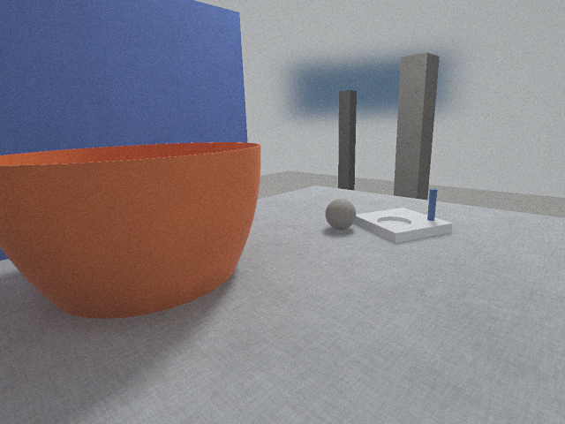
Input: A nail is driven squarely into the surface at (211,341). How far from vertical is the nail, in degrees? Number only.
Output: 0
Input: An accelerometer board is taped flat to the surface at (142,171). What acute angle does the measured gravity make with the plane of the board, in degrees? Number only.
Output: 2
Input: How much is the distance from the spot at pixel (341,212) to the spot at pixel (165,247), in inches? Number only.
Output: 10.1
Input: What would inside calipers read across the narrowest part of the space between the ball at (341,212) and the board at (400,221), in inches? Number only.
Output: 0.4
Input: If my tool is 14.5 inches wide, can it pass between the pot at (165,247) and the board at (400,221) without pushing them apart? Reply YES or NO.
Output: NO
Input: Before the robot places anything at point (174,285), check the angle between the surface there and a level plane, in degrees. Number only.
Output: 67
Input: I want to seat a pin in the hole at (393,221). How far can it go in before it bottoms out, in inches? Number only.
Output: 0.2
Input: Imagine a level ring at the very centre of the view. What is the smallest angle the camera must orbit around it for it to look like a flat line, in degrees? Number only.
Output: 15
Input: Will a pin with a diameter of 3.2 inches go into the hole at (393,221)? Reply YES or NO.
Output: NO
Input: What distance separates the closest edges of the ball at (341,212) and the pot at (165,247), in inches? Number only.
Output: 4.8
